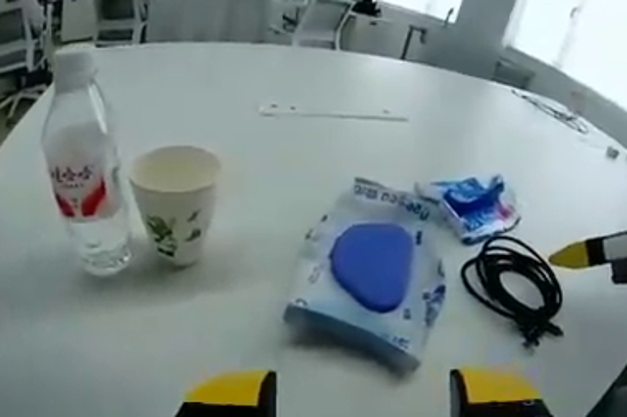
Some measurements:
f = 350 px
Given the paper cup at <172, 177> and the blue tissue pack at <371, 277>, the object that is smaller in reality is the paper cup.
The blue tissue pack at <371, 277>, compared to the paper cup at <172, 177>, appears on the right side in the image.
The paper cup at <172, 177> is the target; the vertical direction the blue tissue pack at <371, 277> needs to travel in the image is up.
